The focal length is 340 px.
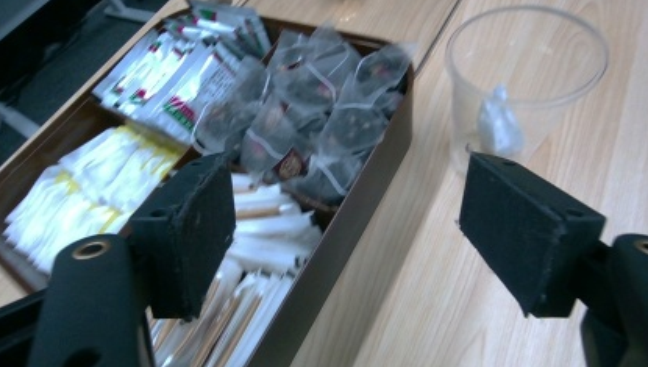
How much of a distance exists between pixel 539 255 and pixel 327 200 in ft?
0.420

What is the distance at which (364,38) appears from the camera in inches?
9.48

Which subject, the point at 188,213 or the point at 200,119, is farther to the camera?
the point at 200,119

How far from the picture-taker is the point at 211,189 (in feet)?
0.288

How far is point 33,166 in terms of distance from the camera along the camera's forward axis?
272mm

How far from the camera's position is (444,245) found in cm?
22.0

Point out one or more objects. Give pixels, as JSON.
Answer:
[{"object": "clear plastic cup", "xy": [526, 81]}]

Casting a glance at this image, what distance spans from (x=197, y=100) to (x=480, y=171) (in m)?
0.218

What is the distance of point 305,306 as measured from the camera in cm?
18.8

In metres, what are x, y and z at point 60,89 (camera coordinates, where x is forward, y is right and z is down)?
(1.692, -1.326, -0.472)

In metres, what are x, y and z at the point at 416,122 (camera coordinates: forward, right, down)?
(0.273, 0.074, -0.049)

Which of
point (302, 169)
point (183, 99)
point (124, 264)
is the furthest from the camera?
point (183, 99)

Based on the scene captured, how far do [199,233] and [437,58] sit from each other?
287 mm

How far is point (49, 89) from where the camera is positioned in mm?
1714

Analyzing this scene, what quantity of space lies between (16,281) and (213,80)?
7.21 inches

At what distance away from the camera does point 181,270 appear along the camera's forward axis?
0.240ft

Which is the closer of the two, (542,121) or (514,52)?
(542,121)

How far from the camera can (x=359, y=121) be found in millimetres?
207
